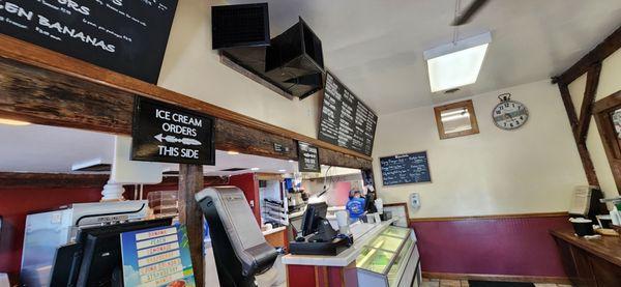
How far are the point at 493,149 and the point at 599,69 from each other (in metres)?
1.55

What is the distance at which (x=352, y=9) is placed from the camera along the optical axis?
2.05 metres

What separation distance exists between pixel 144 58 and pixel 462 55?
9.05 feet

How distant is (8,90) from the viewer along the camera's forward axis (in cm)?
81

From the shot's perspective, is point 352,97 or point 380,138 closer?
point 352,97

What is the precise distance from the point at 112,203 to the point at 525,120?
5.57 m

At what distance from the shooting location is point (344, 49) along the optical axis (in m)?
2.60

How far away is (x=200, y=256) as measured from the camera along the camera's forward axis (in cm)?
140

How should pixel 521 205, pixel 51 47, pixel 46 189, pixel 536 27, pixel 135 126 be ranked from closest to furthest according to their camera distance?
pixel 51 47, pixel 135 126, pixel 536 27, pixel 46 189, pixel 521 205

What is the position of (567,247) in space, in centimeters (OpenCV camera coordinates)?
(343, 138, 338)

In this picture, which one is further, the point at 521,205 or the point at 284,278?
the point at 284,278

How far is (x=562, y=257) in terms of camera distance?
3588 millimetres

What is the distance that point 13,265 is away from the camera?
113 inches

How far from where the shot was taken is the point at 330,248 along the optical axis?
2.18 meters

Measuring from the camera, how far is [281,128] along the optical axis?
2.18 meters

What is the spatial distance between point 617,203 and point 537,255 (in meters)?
1.35

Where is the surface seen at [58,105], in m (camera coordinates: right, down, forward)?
(-0.91, -0.14, 0.92)

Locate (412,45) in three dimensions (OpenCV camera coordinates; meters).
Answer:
(1.06, -1.02, 2.62)

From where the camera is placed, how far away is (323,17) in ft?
6.91

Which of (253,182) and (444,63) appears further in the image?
(253,182)

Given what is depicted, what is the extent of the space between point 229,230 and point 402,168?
163 inches

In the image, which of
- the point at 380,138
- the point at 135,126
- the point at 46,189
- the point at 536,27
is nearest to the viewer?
the point at 135,126

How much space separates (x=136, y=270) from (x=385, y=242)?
2.89 metres
